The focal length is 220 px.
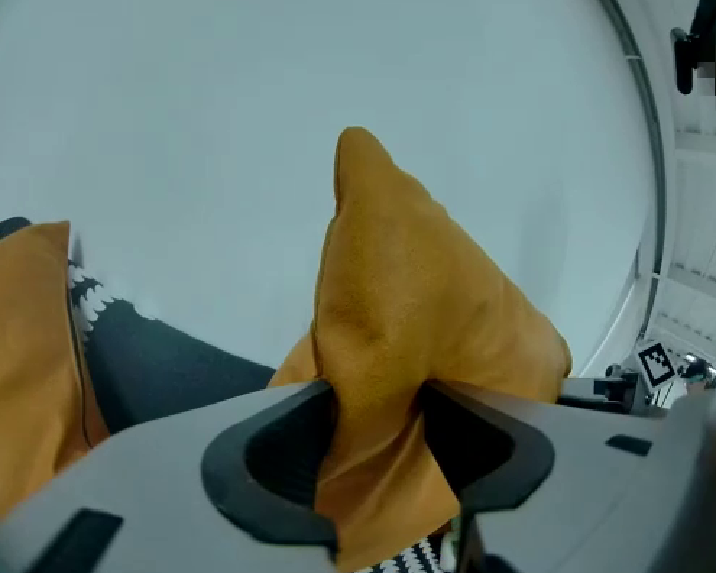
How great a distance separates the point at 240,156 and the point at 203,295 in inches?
8.66

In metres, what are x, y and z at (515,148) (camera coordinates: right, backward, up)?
(0.341, -0.354, 0.301)

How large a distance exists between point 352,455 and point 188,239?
35.3 cm

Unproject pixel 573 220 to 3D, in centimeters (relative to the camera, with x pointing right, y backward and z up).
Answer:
(66.7, -47.9, 19.8)

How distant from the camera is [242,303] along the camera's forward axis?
0.336 meters

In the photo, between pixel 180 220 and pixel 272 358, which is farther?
pixel 272 358

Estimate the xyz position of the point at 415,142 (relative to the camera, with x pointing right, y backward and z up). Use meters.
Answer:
(0.094, -0.313, 0.241)

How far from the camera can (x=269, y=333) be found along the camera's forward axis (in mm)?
363

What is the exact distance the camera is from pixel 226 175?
27.1 cm

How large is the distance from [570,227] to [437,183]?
0.533 meters

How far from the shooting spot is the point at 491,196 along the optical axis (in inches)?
14.97

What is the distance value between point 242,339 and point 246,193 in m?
0.238

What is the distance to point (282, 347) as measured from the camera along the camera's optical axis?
0.376 metres

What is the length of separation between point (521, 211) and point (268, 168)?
530 mm

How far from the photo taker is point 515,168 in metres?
0.371

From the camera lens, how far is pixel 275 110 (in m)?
0.252

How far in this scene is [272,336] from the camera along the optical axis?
36.6 centimetres

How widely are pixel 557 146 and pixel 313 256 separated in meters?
0.676

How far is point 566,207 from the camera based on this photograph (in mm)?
452

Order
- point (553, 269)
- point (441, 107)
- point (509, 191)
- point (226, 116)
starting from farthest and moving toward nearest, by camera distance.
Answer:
point (553, 269)
point (509, 191)
point (441, 107)
point (226, 116)

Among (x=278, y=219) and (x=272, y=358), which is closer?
(x=278, y=219)

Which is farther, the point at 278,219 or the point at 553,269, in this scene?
the point at 553,269

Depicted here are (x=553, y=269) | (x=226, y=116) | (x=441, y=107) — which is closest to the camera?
(x=226, y=116)
